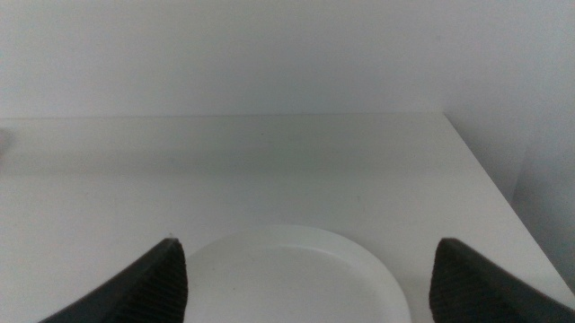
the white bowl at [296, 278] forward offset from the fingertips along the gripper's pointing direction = 17.5 centimetres.
